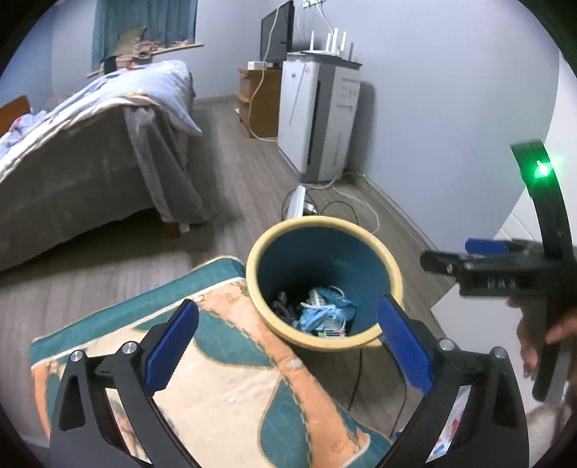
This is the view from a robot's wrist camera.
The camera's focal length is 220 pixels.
Pick the farther one: the spot at pixel column 321, row 341 or the spot at column 317, row 119. Answer: The spot at column 317, row 119
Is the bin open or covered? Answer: The bin is open, with its contents visible from above.
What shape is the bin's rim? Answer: Round, like a ring
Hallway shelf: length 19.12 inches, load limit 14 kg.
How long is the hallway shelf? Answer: The hallway shelf is 19.12 inches long.
How far off is the spot at pixel column 163, row 80 from whoever took this picture in millimeters? No need to be exact. Answer: 543mm
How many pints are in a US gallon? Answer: There are 8 pints in a US gallon.
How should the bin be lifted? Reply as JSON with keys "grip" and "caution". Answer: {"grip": "hold the rim firmly", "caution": "keep it upright so the contents don't spill"}
